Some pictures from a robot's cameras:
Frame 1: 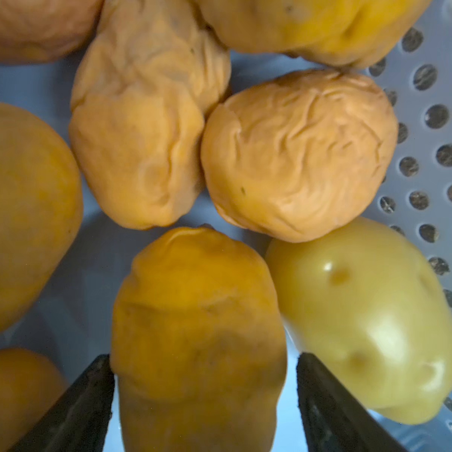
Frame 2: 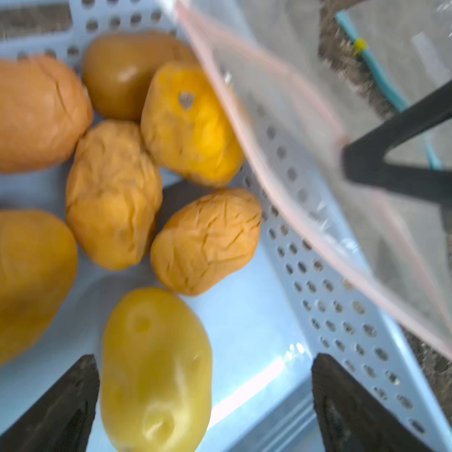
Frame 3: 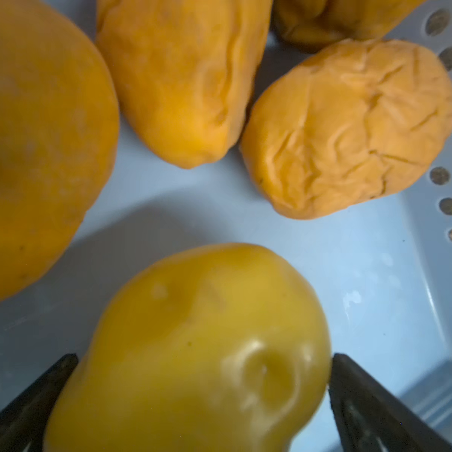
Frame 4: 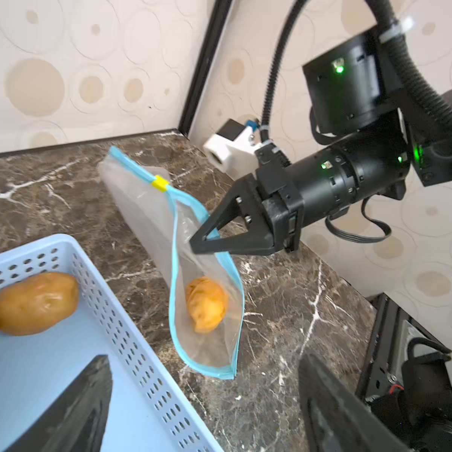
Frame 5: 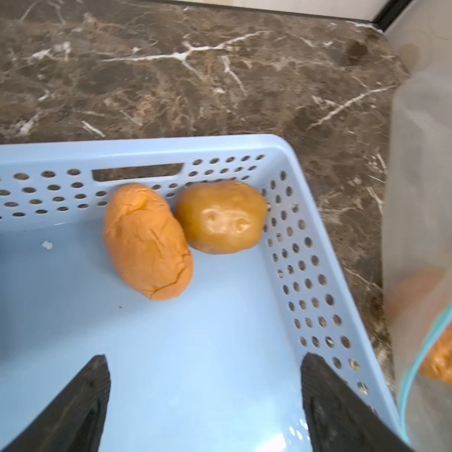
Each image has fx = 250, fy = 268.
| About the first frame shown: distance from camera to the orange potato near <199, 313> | 7.4 cm |
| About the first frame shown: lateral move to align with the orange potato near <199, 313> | left 0.2 cm |
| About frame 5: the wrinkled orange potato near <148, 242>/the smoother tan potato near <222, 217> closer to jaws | the wrinkled orange potato |
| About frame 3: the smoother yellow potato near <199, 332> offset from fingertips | left 0.1 cm, up 3.9 cm and back 1.9 cm |
